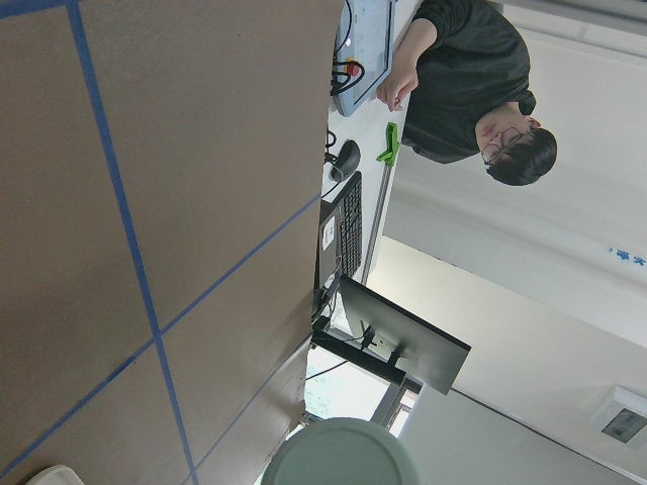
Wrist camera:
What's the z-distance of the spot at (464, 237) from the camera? 99.5 inches, roughly.
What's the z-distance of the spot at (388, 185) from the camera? 61.0 inches, roughly.
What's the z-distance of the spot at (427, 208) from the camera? 103.9 inches, roughly.
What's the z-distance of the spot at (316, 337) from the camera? 49.9 inches, roughly.
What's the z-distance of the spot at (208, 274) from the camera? 25.1 inches, roughly.
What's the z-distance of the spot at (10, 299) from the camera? 15.4 inches, roughly.
